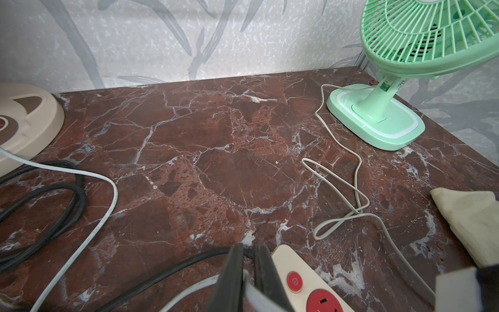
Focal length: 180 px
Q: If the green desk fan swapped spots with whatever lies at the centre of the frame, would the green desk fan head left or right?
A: left
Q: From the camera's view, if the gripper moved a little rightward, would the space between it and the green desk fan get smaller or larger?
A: smaller
